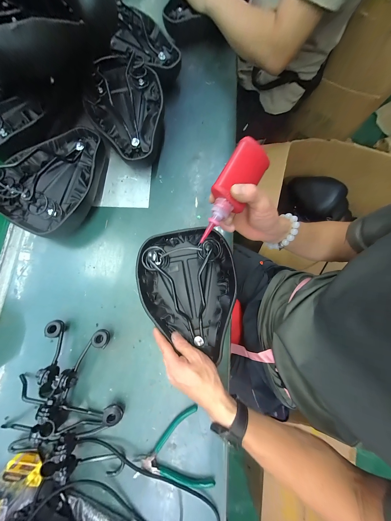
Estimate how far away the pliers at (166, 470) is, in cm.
32.9
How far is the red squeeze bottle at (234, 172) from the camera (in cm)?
23.7
